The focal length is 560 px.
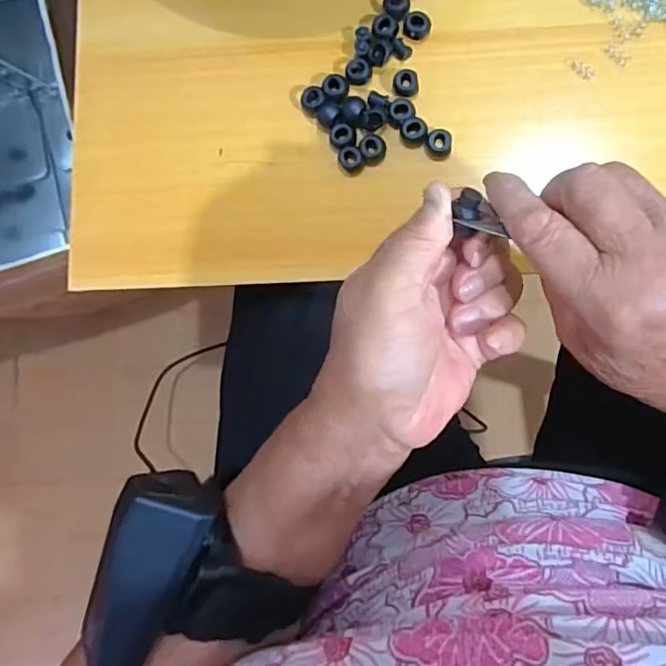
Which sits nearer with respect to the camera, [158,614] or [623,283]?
[623,283]

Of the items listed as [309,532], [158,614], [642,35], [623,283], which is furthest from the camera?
[642,35]

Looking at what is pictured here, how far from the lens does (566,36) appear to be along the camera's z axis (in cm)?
32.3

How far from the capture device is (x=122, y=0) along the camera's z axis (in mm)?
383

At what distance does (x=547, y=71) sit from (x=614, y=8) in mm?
60

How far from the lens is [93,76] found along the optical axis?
392 millimetres

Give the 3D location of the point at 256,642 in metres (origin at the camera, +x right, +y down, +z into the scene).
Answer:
(-0.028, 0.128, 0.273)

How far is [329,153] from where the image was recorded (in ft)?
1.196

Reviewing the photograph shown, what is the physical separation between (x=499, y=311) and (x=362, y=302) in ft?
0.226

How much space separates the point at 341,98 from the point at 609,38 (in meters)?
0.180

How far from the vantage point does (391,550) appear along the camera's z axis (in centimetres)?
31.7

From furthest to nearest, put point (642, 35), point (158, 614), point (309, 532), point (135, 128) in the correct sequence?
point (135, 128), point (642, 35), point (309, 532), point (158, 614)

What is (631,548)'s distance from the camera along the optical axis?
0.257 meters

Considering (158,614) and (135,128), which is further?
(135,128)

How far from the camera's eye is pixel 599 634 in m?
0.211

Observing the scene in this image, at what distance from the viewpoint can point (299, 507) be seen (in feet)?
0.863

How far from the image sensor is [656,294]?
188mm

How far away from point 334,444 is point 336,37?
0.880ft

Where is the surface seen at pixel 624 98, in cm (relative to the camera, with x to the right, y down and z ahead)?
(18.7, -15.0, 31.7)

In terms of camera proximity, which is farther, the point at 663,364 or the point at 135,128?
the point at 135,128

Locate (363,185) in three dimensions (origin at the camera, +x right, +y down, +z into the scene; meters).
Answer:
(0.021, -0.098, 0.360)

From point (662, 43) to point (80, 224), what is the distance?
0.403 m

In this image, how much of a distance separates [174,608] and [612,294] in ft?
0.673
